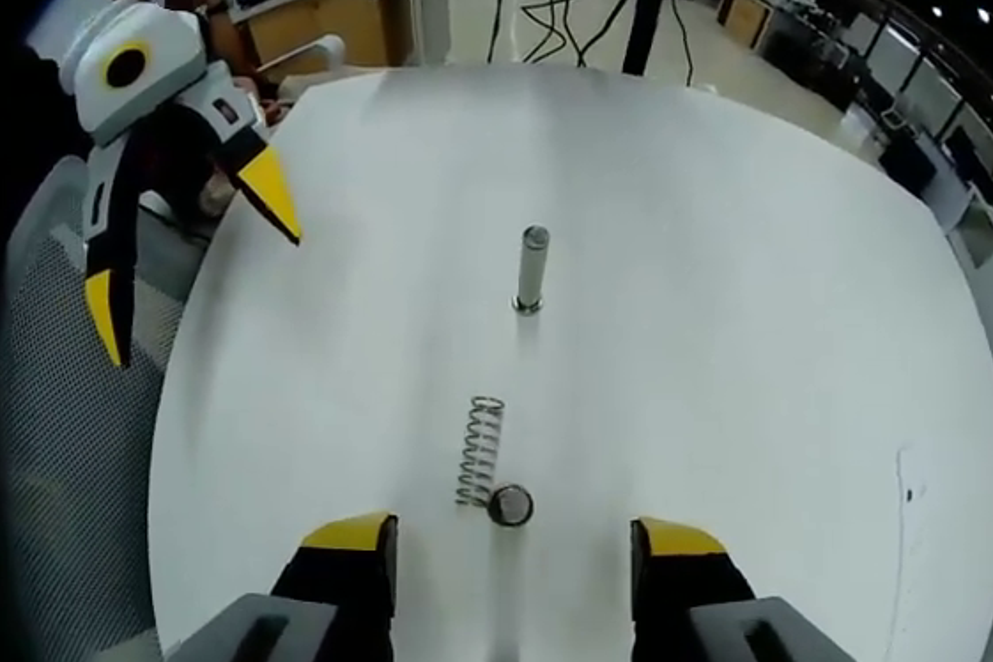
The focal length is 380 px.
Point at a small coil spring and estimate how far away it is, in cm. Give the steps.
Position in the image: (485, 415)
Opposite edges: (472, 504), (488, 397)
Size in pixels = √((488 − 472)² + (504 − 397)²) = 108 px
Real size ≈ 5.3 cm
Depth = focal length × real size ÷ size in pixels = 380 × 5.3 ÷ 108 = 18.6 cm
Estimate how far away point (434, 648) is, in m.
0.139
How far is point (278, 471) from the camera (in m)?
0.169
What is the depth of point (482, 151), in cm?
26.0
